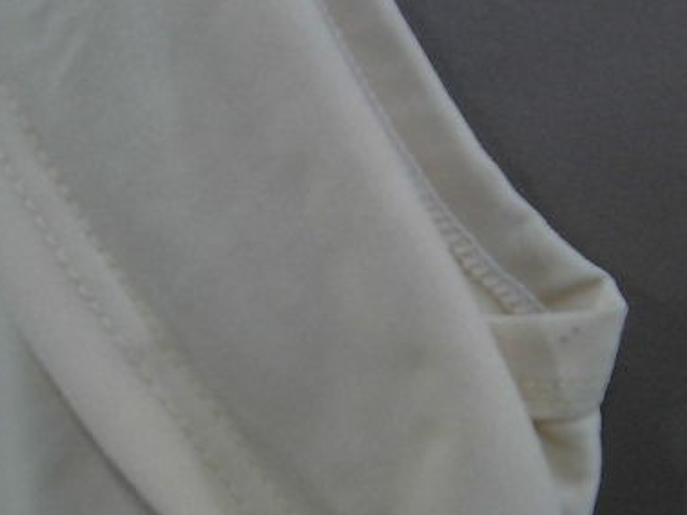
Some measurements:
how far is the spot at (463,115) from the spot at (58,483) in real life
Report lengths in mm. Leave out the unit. 97
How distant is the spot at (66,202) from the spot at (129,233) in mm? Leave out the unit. 13
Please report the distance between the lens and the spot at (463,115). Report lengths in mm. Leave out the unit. 155
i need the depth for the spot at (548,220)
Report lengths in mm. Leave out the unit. 152
